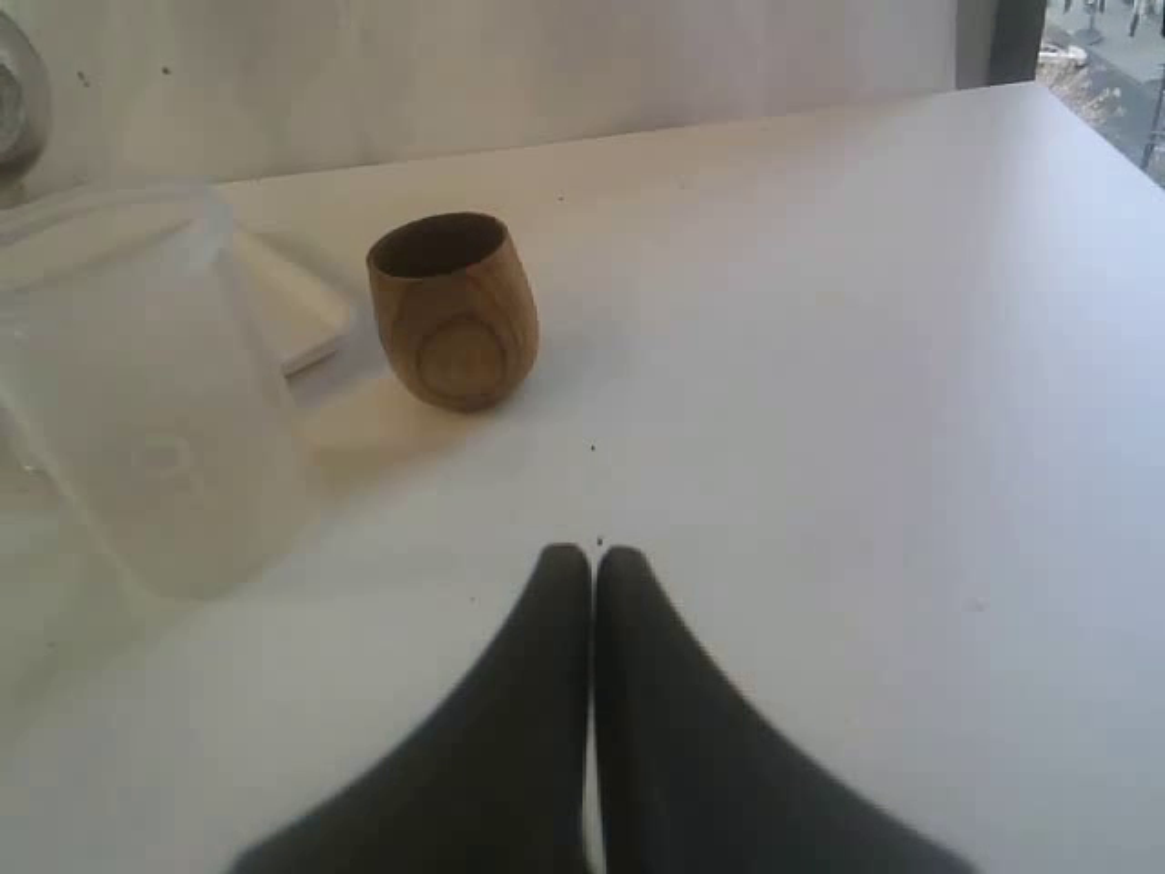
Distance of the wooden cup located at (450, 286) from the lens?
I'd say 16.4 in.

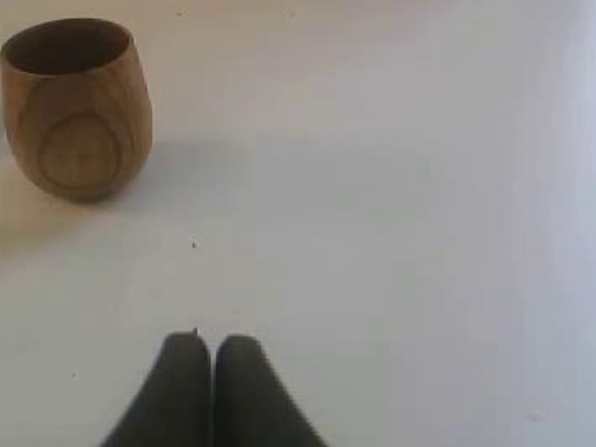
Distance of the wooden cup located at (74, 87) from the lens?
I'd say 16.3 in.

